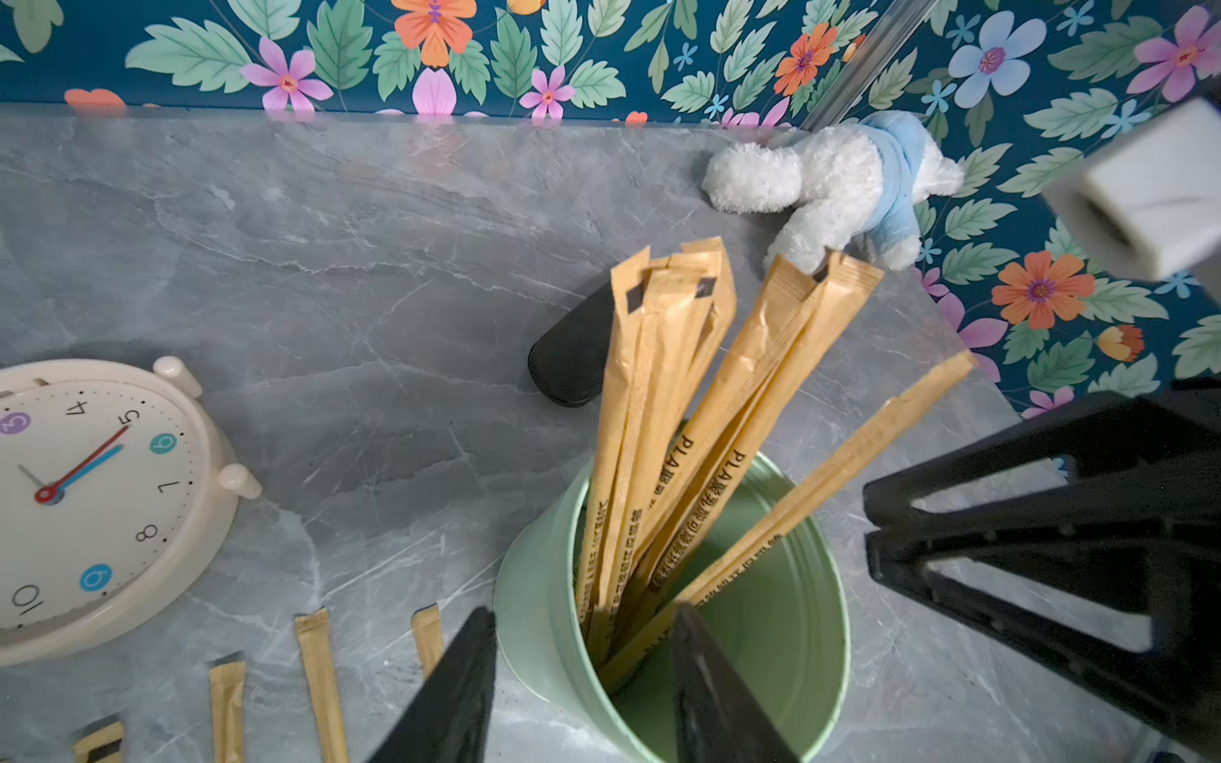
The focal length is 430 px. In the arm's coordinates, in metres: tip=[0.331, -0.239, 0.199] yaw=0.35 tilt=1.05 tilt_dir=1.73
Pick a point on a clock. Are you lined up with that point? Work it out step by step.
Clock: pixel (124, 483)
Spot straight below the gripper: (550, 633)
Error right in the image ≈ -0.183 m
Error up in the image ≈ 0.061 m
Image right, in the arm's axes = (cos(yaw), sin(yaw)) = (cos(0.35), sin(0.35)) = (0.939, 0.343)
Image up, in the arm's axes = (-sin(yaw), cos(yaw)) = (-0.343, 0.939)
Move = error right * image right + error up * image up = -0.183 * (0.939, 0.343) + 0.061 * (-0.343, 0.939) = (-0.193, -0.005) m
New position = tip + move = (0.331, -0.239) + (-0.193, -0.005) = (0.138, -0.244) m
Length of the move = sqrt((-0.193)^2 + (-0.005)^2) = 0.193 m
Lined up (within 0.02 m)? 0.193 >= 0.02, so no
